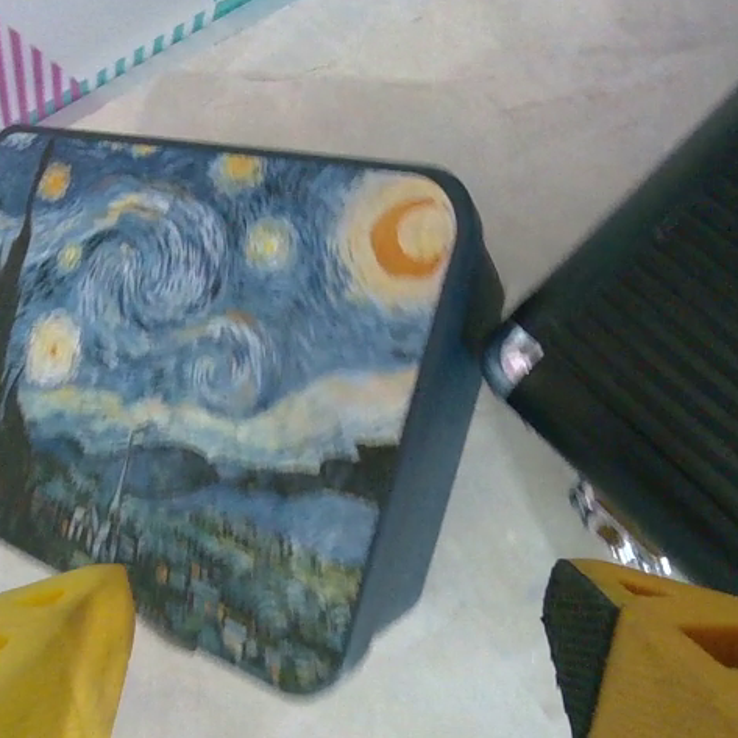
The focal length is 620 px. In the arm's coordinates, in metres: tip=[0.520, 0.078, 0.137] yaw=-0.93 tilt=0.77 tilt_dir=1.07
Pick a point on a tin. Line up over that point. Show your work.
Tin: at (198, 379)
Where the gripper would land: (474, 547)
Error right in the image ~ -0.055 m
Error up in the image ~ 0.046 m
Image right, in the arm's axes = (cos(yaw), sin(yaw)) = (cos(-0.93), sin(-0.93)) = (0.598, -0.802)
Image up, in the arm's axes = (-sin(yaw), cos(yaw)) = (0.802, 0.598)
Move = error right * image right + error up * image up = -0.055 * (0.598, -0.802) + 0.046 * (0.802, 0.598) = (0.004, 0.072) m
Goal = tip + move = (0.520, 0.078) + (0.004, 0.072) = (0.524, 0.150) m
Length of the move = sqrt(0.004**2 + 0.072**2) = 0.072 m
Lined up before the move (within 0.02 m)? 0.072 >= 0.02, so no
